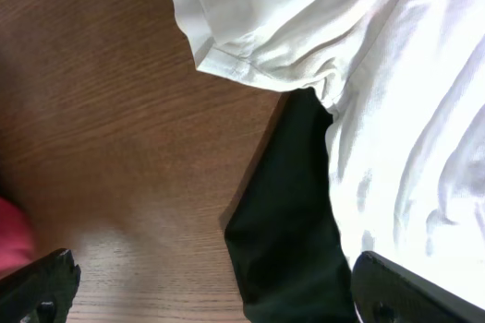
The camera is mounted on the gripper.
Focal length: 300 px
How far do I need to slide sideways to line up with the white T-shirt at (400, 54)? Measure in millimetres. About 79 millimetres right, I think.
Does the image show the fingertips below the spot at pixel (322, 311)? No.
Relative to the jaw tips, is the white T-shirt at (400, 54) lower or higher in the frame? The white T-shirt at (400, 54) is higher in the frame.
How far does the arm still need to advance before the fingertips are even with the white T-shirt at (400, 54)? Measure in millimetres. Still 62 millimetres.
